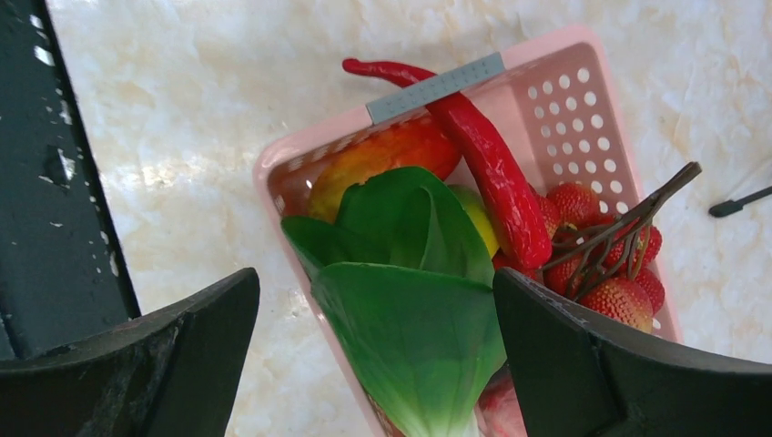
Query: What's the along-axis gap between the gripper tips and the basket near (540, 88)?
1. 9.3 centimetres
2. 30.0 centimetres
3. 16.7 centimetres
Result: 3.
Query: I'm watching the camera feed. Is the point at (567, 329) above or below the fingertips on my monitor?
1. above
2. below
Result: 2.
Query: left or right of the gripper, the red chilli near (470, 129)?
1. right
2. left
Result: 1.
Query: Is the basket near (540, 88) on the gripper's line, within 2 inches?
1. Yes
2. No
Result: 2.
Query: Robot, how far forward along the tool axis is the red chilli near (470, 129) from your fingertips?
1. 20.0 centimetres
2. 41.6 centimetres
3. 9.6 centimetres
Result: 3.
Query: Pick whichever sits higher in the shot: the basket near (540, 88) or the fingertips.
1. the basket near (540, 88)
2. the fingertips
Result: 1.
